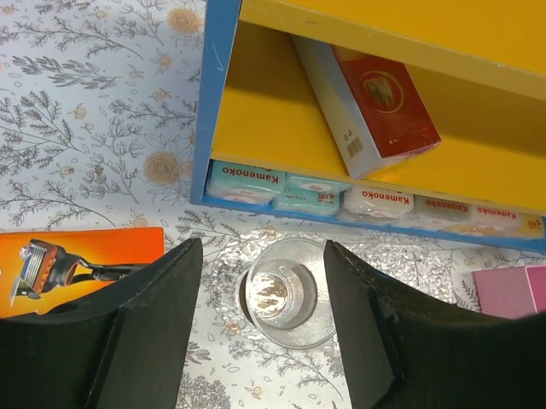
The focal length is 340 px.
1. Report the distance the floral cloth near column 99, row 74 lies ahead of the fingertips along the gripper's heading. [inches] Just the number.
10.8
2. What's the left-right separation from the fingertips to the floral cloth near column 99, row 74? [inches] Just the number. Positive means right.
-7.5
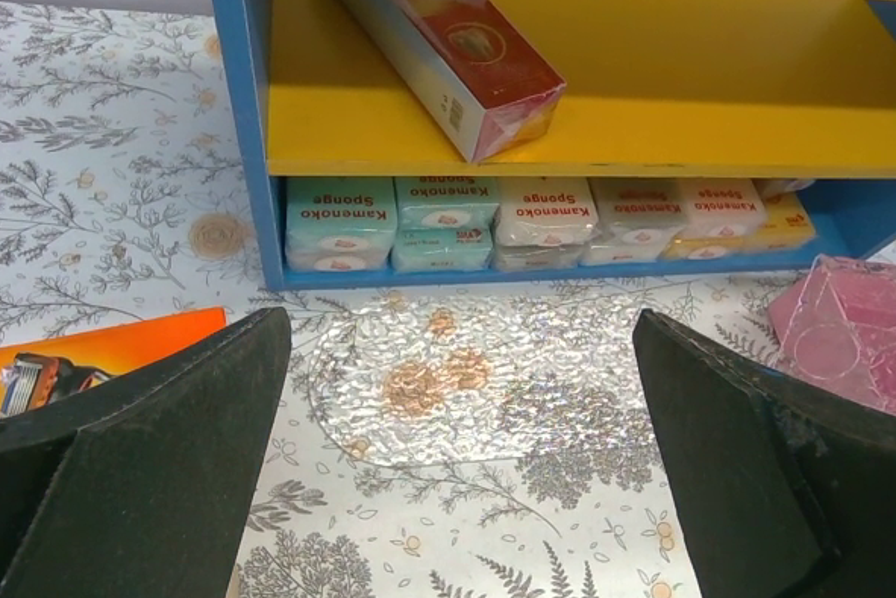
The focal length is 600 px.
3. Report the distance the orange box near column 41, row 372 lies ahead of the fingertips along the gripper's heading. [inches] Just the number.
3.2
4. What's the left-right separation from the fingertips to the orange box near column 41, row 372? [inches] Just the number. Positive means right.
-9.8
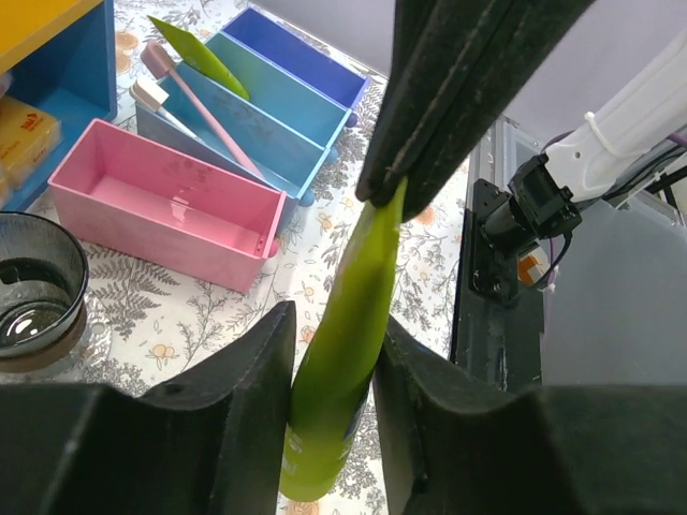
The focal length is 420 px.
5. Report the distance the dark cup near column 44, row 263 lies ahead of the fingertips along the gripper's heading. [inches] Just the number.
3.6
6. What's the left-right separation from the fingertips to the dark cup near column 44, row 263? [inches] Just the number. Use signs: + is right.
-7.5
